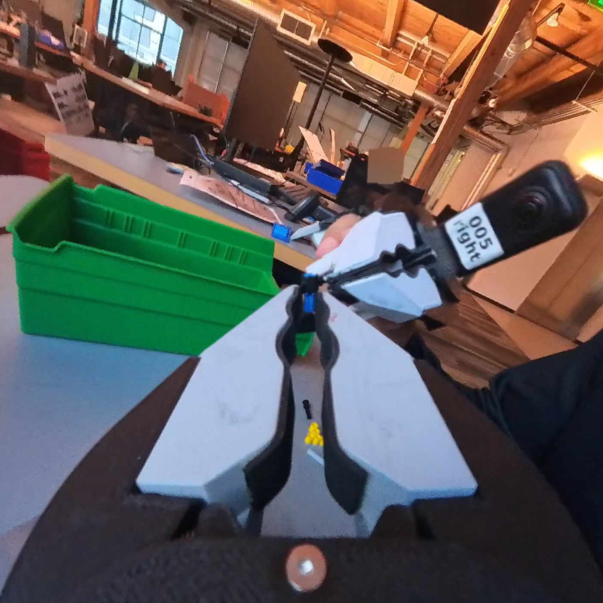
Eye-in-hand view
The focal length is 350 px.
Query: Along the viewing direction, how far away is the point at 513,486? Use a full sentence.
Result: As far as I can tell, the point at 513,486 is 0.061 m from the camera.
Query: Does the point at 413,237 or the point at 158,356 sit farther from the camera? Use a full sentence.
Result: Between the point at 413,237 and the point at 158,356, the one lying at greater depth is the point at 158,356.
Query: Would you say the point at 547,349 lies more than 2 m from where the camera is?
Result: yes
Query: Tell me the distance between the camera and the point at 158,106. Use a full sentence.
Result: The camera is separated from the point at 158,106 by 3.147 m.
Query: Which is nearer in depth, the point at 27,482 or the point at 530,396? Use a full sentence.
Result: For the point at 27,482 versus the point at 530,396, closer to the camera is the point at 27,482.
